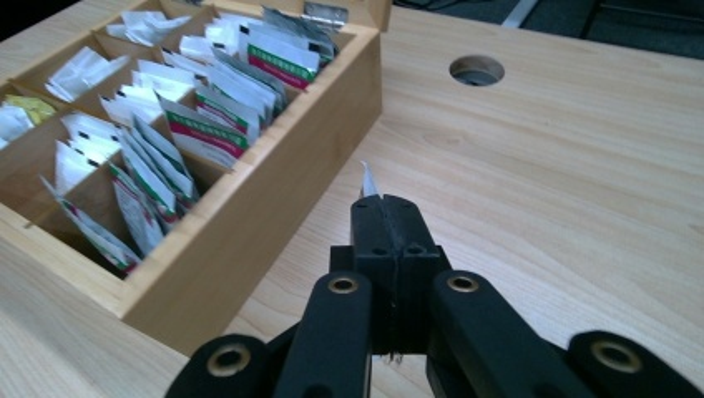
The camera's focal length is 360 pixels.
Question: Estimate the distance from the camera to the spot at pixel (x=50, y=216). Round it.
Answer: 18 cm

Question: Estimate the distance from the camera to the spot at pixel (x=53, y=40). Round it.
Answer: 45 cm

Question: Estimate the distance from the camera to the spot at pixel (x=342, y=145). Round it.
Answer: 26 cm

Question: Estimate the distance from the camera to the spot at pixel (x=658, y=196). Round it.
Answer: 24 cm

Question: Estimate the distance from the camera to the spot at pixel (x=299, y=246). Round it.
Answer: 24 cm

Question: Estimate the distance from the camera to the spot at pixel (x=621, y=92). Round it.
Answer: 30 cm

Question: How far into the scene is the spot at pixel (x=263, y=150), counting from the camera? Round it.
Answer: 19 cm

